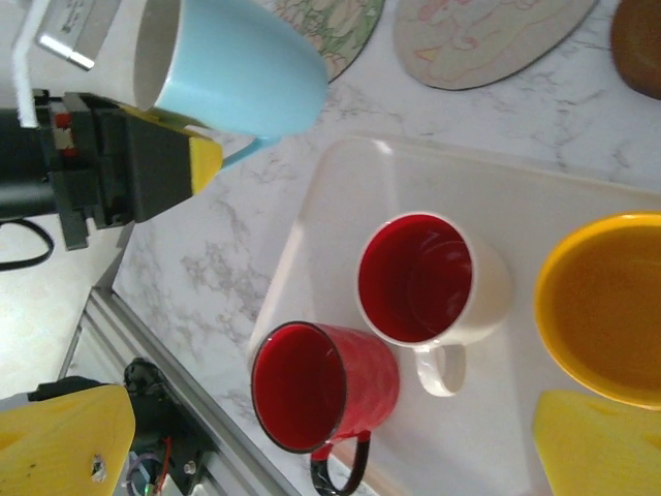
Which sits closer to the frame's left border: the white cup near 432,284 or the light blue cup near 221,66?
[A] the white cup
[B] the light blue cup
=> [B] the light blue cup
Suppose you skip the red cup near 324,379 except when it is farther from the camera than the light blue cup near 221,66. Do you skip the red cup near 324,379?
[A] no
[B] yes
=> [A] no
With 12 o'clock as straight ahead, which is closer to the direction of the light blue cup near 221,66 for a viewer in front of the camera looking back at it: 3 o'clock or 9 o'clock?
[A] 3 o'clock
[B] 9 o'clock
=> [A] 3 o'clock
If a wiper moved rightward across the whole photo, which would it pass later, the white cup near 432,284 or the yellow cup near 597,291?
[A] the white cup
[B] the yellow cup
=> [B] the yellow cup
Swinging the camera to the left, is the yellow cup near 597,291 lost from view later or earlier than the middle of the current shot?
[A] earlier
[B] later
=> [A] earlier
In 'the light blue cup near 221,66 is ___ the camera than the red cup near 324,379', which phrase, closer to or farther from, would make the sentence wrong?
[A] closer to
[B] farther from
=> [B] farther from
